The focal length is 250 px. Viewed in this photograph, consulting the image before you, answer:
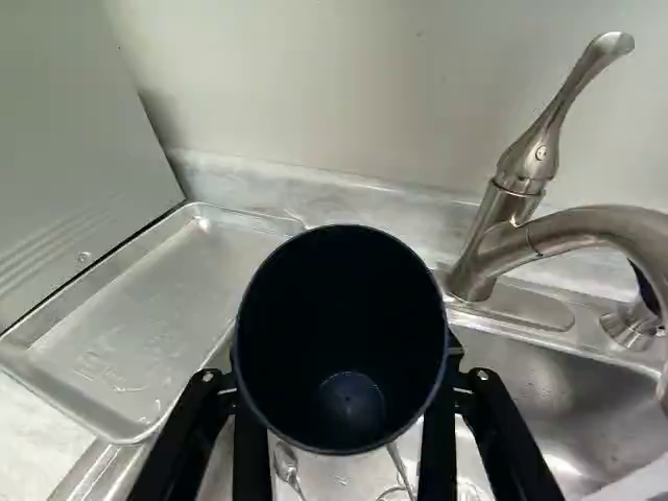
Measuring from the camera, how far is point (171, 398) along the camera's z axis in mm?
235

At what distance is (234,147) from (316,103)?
0.540 ft

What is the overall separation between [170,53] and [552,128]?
18.89 inches

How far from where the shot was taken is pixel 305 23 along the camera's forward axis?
284 mm

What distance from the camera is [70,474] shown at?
19.1 cm

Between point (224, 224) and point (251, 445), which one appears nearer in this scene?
point (251, 445)

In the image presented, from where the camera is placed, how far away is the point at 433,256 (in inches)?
15.74

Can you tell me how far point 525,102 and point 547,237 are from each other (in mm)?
188

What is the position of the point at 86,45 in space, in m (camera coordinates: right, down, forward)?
(-0.291, -0.242, 0.263)

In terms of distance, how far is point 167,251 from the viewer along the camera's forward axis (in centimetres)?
39.2

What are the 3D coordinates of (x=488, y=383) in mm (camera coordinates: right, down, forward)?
(66, 56, 112)

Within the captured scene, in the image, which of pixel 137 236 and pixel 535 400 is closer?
pixel 535 400

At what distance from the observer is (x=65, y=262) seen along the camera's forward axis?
29.3cm

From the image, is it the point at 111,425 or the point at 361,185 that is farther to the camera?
the point at 361,185

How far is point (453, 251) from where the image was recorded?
38.8 cm

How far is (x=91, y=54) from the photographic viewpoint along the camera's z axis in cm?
27.0

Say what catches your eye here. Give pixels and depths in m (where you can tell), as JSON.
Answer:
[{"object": "empty-looking metal tray", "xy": [146, 329], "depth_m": 0.290}, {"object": "faucet", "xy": [505, 243], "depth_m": 0.228}, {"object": "dark blue cup", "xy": [338, 296]}]

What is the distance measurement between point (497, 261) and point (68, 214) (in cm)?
48.4
